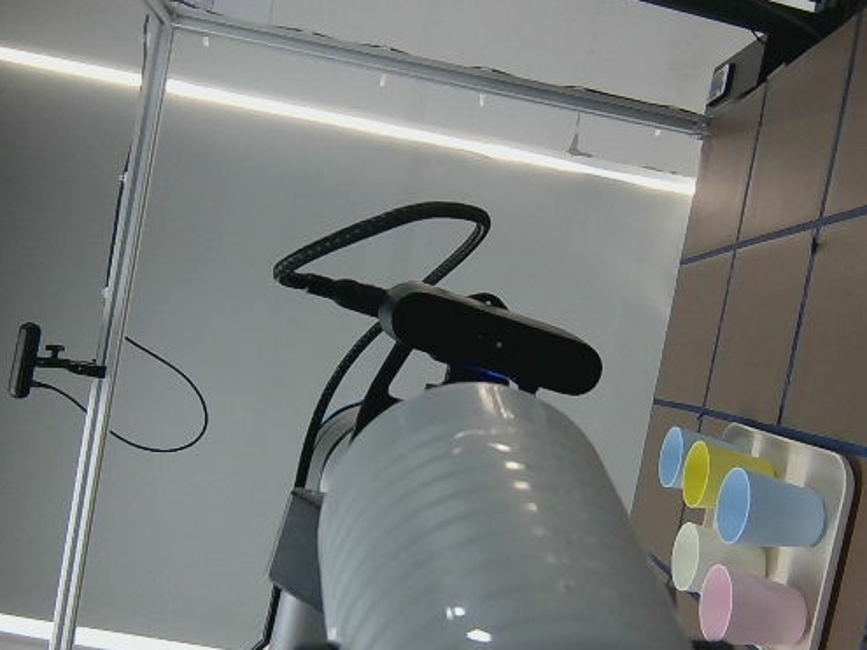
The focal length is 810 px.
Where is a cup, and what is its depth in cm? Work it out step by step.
Pixel: (743, 607)
Edges: (749, 644), (757, 578)
Size in the image = √((757 - 749)² + (644 - 578)²) = 66 px
True size ≈ 6.3 cm
Distance from the camera = focal length × true size / size in the image = 810 × 6.3 / 66 = 77.3 cm
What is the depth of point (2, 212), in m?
2.284
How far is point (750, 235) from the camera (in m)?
1.110
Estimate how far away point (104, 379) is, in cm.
136.5
